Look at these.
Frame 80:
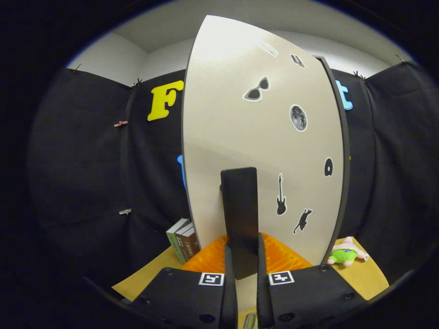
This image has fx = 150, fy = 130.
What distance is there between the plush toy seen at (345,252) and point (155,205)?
115.8 cm.
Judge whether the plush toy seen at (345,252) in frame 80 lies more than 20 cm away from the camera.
Yes.
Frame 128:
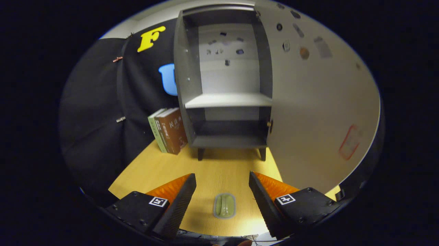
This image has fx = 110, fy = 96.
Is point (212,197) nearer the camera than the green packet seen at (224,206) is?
No.
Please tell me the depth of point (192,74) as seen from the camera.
48.9 cm.
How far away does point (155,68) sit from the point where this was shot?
63.6 cm.
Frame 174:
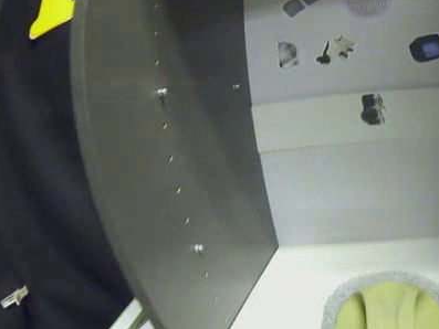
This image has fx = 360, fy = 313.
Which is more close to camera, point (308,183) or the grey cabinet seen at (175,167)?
The grey cabinet seen at (175,167).
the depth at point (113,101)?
28.8 cm.
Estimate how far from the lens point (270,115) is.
53.2 cm.
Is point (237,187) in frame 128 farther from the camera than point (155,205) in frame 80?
No.
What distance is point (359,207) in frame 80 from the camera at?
69.4 cm.
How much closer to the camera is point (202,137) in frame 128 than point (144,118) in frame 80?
37.0 cm.
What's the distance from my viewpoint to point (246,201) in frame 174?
49.6 cm.
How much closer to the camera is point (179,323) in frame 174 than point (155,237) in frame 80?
60.8 cm.
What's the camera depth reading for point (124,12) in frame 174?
29.0 cm.
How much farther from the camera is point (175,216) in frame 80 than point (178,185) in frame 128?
79.8 cm.
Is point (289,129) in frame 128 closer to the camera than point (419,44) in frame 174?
Yes.
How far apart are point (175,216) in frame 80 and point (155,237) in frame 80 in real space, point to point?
29.4 cm.
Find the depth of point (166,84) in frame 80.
87.1 cm.
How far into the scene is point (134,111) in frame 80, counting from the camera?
95.2 cm.
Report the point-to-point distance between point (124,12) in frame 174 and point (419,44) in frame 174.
37.6 cm.
